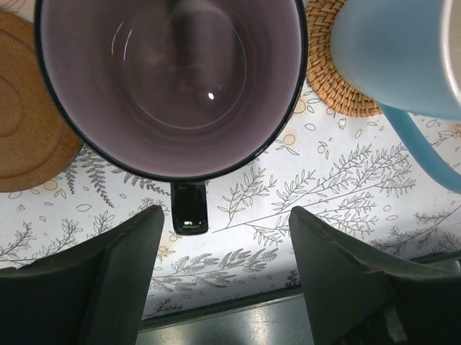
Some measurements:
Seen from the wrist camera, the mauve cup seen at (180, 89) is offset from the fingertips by 2.9 centimetres to the left.
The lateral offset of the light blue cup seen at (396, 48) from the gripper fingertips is 6.9 centimetres to the right.
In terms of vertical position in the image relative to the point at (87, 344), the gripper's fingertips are further up.
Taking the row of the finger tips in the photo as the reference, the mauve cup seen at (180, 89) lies above it.
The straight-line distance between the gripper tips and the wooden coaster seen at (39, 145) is 12.6 centimetres.
